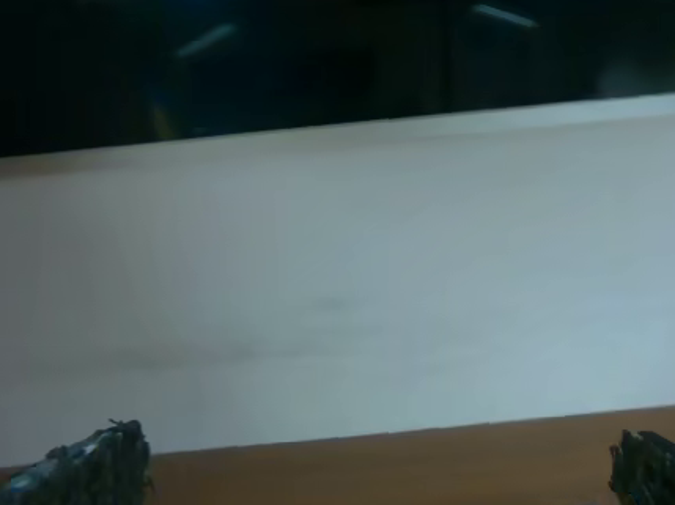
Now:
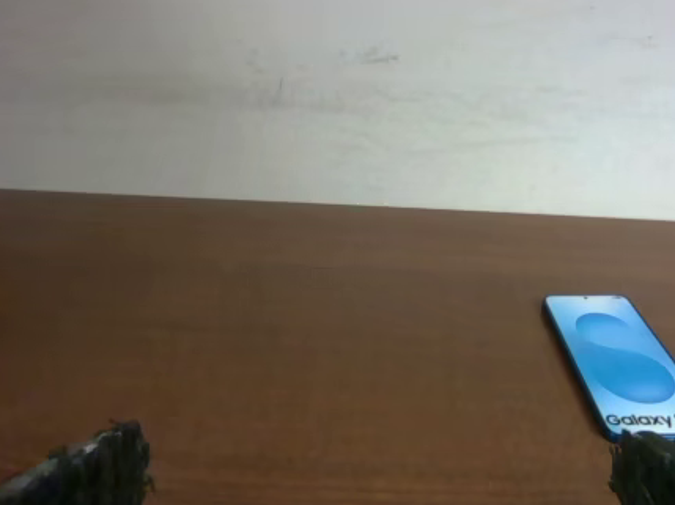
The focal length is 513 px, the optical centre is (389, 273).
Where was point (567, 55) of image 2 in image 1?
[497, 284]
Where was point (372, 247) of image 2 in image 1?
[349, 486]
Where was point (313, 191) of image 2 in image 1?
[289, 430]
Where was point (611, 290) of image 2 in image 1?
[582, 501]
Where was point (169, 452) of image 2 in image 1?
out of view
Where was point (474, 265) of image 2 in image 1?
[450, 491]
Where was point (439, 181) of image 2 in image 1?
[407, 405]
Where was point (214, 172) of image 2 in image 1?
[193, 425]
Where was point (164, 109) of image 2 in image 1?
[145, 373]
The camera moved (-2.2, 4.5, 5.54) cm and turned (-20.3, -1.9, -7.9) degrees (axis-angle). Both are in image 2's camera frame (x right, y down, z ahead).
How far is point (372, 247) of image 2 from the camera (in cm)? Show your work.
Match in image 1: (349, 486)
Lens distortion: small
With the camera's turn undone = (349, 486) rotated by (20.3, 1.9, 7.9) degrees = (354, 288)
Disparity in y = 288 - 247 = 41 px
Pixels from centre = 288 - 273 = 15 px
Depth = (focal length * move down - pixels from centre * move ahead) / disparity = (513 * 4.5 - 15 * 5.54) / 41 = (2308.5 - 83.1) / 41 = 2225.4 / 41 = 54.3 cm
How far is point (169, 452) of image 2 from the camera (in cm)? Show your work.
Match in image 1: out of view, so can't triangulate
Estimated depth: about 30.3 cm
